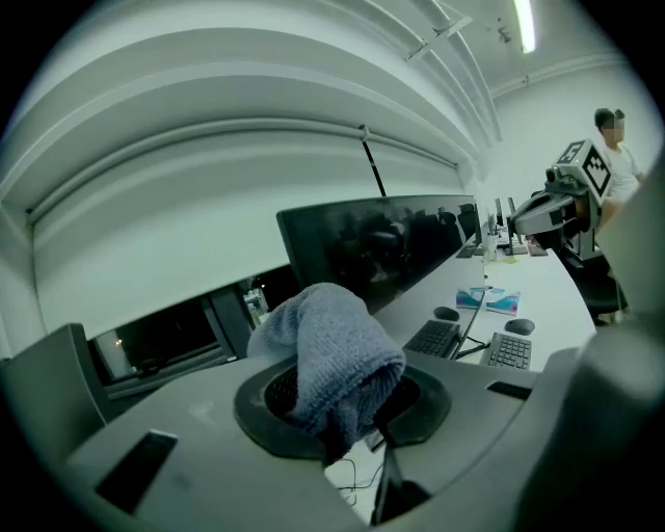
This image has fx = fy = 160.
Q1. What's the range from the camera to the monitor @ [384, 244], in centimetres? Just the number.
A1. 14.3

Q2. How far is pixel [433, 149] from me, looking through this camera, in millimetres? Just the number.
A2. 1071

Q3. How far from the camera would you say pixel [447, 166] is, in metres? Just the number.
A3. 1.397

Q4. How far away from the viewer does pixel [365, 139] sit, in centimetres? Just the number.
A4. 73.4

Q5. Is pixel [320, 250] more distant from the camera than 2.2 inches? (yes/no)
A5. yes

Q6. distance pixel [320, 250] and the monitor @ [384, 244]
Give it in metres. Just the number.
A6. 0.067

